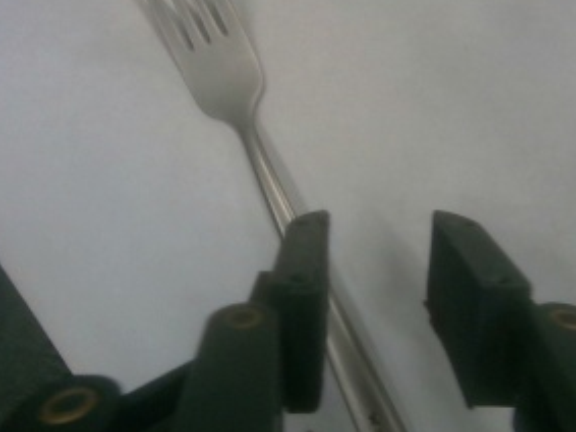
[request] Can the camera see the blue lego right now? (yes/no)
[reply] no
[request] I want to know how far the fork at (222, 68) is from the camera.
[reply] around 14.4 cm
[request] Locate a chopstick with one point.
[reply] No chopstick in view, so I can't say.
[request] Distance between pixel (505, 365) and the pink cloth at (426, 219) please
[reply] I can't find the pink cloth in this picture.
